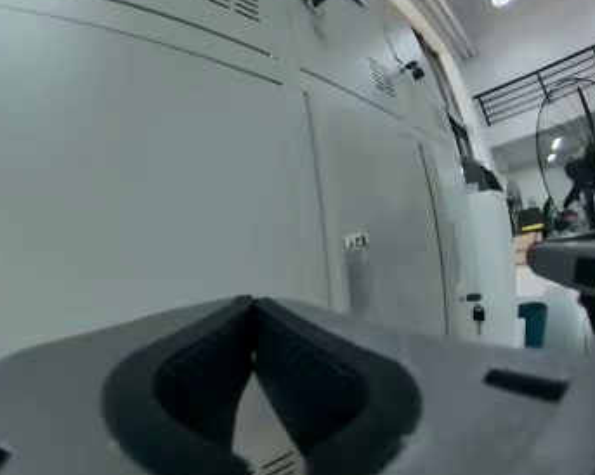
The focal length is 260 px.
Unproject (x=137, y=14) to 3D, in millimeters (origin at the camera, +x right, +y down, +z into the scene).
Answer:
(-112, -155, 119)

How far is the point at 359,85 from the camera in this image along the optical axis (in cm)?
31.7

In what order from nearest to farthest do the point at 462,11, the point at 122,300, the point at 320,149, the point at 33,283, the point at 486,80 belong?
the point at 33,283, the point at 122,300, the point at 320,149, the point at 462,11, the point at 486,80

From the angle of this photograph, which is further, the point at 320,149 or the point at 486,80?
the point at 486,80

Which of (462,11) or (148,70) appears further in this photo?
(462,11)

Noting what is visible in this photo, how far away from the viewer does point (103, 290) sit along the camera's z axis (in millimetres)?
116

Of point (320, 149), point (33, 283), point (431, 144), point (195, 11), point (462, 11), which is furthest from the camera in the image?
point (462, 11)

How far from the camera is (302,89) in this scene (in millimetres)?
232

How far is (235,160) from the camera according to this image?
17.4 centimetres

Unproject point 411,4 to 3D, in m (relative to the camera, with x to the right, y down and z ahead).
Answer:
(2.297, -4.000, 3.411)

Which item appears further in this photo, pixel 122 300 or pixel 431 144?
pixel 431 144

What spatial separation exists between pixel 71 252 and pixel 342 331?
0.420 ft

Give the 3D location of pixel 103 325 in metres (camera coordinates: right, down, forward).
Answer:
(-0.097, 0.051, 0.115)

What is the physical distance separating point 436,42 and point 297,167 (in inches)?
265.80

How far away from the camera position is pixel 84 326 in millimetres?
108

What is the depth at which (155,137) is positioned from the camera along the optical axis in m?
0.135

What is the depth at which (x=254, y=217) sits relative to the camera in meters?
0.183

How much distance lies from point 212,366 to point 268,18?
29.8 centimetres

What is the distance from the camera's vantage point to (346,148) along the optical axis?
0.271 metres

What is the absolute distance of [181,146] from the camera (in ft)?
0.481

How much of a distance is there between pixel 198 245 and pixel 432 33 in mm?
6592

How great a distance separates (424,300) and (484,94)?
726.0cm

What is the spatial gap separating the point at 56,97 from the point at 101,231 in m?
0.081
